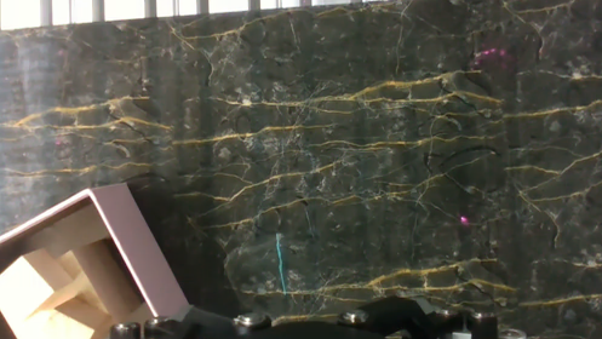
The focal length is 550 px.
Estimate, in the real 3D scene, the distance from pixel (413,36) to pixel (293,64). roughly 0.096 m
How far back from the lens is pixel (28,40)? roughly 0.423 m
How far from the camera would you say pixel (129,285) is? roughly 0.419 m
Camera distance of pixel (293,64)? roughly 0.423 m
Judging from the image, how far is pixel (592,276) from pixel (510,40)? roughly 0.195 m
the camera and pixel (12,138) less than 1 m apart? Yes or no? yes
